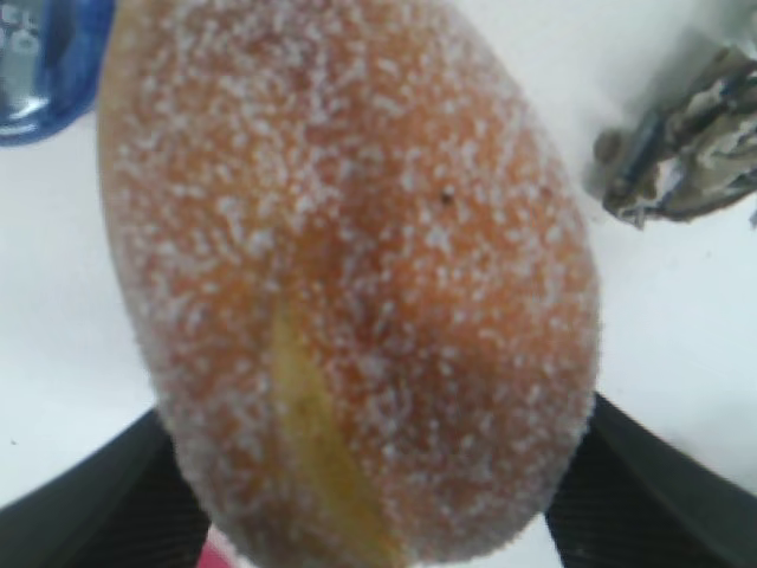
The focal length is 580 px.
The sugar-dusted bread seen at [355, 272]: offset from the fingertips, in the hand frame? Write numbers in words.
Left by three millimetres / up by forty-three millimetres / back by thirty-seven millimetres.
